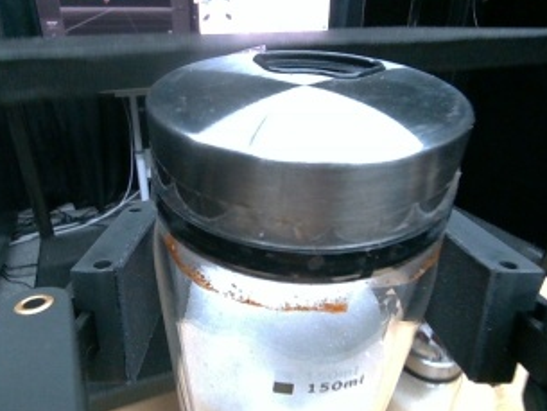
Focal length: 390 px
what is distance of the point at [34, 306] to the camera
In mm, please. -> 65 mm
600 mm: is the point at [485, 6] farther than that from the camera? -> yes
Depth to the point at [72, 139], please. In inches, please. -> 77.7 in
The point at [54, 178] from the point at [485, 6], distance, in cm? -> 206.0 cm
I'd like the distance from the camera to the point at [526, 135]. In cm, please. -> 123.6 cm
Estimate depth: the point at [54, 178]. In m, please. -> 2.020 m
